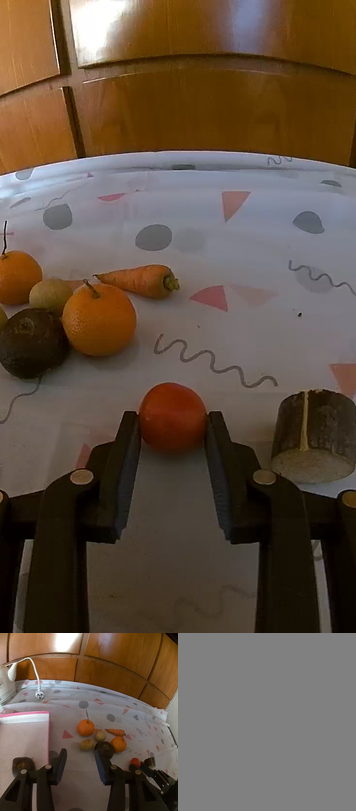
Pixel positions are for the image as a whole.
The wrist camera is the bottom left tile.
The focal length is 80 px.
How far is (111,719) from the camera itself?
0.885ft

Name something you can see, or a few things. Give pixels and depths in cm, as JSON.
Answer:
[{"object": "dark avocado", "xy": [104, 749], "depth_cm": 16.2}, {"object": "pink tray", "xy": [14, 737], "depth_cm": 13.3}]

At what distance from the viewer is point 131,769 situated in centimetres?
15.1

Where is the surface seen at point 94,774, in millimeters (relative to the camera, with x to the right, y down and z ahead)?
(14, 99, 138)

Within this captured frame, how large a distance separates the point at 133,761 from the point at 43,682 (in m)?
0.415

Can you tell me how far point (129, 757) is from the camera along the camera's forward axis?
187mm

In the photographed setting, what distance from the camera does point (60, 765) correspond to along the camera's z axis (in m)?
0.078

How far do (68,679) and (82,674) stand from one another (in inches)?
2.66

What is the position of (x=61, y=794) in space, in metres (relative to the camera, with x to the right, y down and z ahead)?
(-0.043, 0.119, 0.095)

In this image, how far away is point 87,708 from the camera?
0.263 metres

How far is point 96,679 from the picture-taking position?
1.181 feet

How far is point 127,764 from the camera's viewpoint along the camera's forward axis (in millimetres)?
171

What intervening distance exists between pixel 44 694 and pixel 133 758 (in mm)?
340

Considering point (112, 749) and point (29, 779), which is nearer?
point (29, 779)

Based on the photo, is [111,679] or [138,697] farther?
[138,697]

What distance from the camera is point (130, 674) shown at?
34.1 cm

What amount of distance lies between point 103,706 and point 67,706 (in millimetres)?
115

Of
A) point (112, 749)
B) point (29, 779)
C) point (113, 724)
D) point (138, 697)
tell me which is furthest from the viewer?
point (138, 697)
